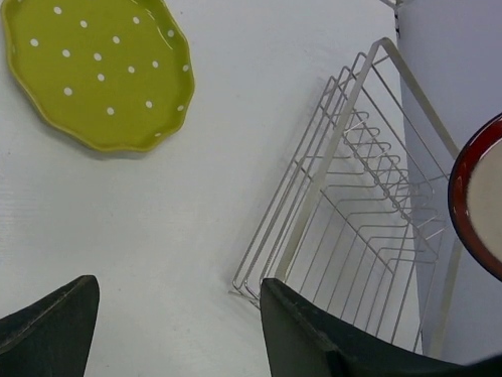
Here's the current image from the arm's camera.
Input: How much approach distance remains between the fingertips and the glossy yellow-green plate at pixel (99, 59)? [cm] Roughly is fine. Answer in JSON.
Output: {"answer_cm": 30}
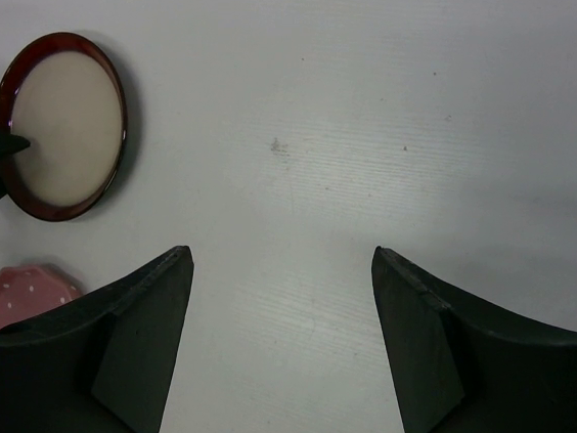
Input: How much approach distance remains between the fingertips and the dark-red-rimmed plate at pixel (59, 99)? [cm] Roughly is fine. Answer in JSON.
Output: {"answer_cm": 30}
